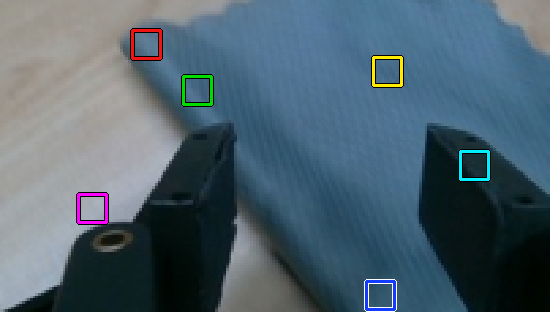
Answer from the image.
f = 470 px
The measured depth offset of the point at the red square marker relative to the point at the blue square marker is 31 mm.
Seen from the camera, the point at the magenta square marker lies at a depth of 134 mm.
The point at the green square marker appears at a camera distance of 147 mm.
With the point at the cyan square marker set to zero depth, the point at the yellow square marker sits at 76 mm.
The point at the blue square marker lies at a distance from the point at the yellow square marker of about 75 mm.
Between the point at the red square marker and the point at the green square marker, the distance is 25 mm.
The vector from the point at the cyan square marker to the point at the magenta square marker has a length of 102 mm.
